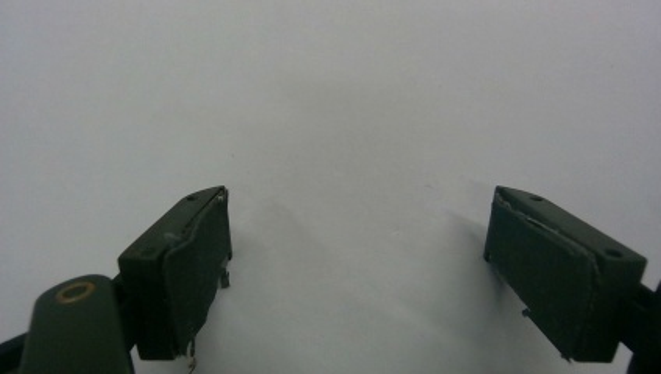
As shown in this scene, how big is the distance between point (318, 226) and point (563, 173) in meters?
0.089

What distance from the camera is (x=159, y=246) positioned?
0.194ft

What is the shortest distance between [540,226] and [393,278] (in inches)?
1.76

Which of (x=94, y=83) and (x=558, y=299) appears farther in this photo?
(x=94, y=83)

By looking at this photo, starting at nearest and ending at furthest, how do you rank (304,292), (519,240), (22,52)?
(519,240), (304,292), (22,52)

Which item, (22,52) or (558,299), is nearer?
(558,299)

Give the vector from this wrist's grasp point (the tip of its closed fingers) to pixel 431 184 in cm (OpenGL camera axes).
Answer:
(2.6, 0.7, -0.5)

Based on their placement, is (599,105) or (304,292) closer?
(304,292)

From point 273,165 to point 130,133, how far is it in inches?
2.24

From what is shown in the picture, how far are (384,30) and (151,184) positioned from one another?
12.0 centimetres

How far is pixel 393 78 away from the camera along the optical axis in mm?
141

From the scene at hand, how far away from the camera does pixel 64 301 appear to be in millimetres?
54

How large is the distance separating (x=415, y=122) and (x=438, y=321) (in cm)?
7.2

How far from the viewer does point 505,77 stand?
0.468 ft

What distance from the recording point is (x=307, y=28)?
6.15 inches

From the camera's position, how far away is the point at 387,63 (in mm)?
146

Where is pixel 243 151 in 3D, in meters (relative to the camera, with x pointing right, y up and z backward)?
(-0.031, 0.013, -0.123)

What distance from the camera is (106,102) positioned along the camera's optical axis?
134 mm

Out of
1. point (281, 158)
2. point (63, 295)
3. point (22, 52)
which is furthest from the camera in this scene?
point (22, 52)

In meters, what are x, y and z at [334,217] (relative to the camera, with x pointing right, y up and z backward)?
(0.001, -0.010, -0.111)

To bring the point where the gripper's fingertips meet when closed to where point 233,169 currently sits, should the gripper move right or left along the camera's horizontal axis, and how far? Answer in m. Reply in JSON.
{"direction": "left", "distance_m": 0.043}

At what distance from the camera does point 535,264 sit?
2.81 inches

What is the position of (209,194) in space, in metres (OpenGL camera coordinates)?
(-0.029, -0.002, -0.082)

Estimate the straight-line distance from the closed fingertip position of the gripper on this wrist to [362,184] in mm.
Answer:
9

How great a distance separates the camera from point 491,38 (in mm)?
156

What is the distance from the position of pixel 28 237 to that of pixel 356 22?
0.152 meters

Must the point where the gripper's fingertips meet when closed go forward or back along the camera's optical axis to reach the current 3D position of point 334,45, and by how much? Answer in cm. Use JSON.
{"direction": "forward", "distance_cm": 3.8}
